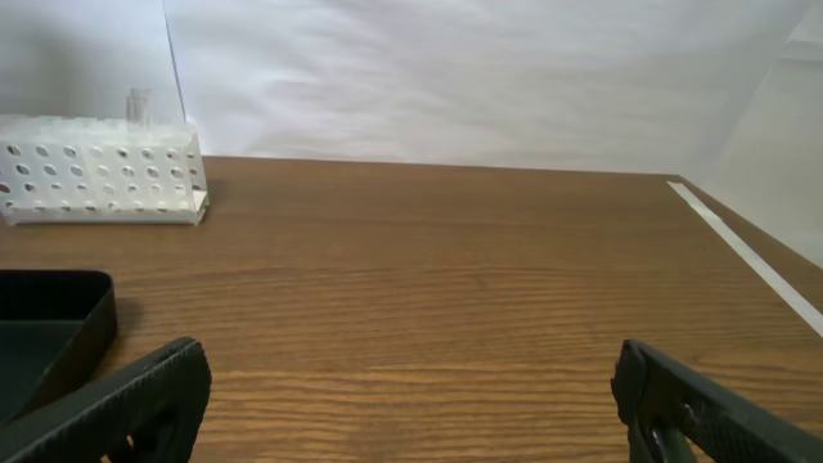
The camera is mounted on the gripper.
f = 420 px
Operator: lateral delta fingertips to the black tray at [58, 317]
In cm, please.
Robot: 27.0cm left
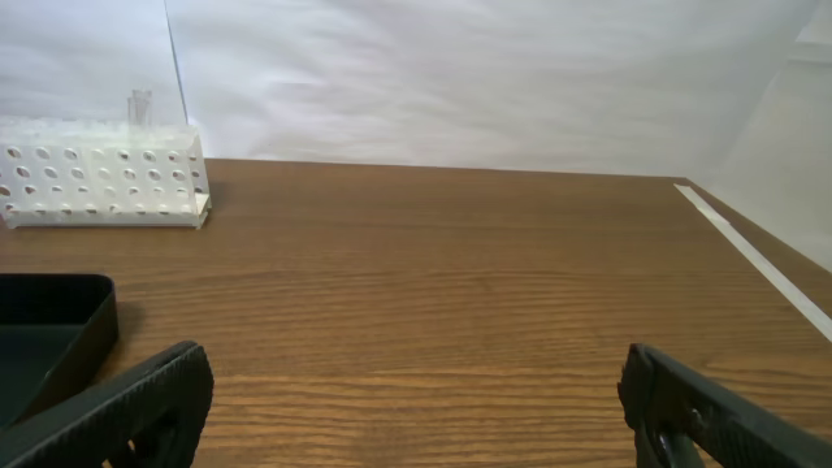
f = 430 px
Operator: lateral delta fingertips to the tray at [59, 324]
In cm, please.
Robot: 27.1cm left
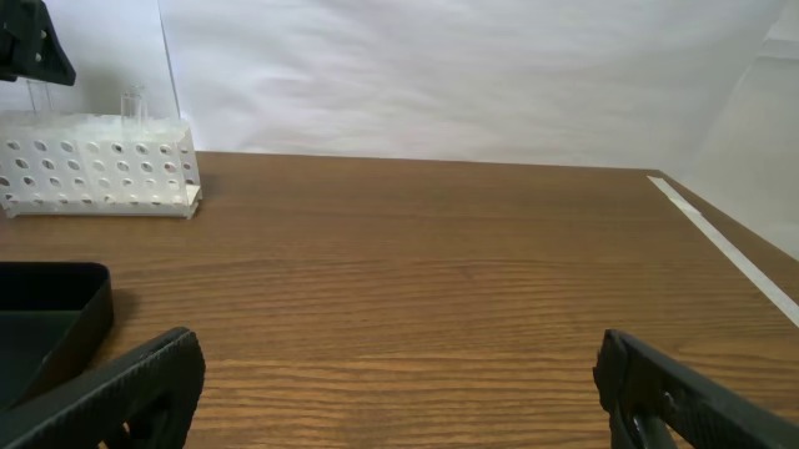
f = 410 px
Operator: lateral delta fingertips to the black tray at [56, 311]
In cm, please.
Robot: 27.0cm left
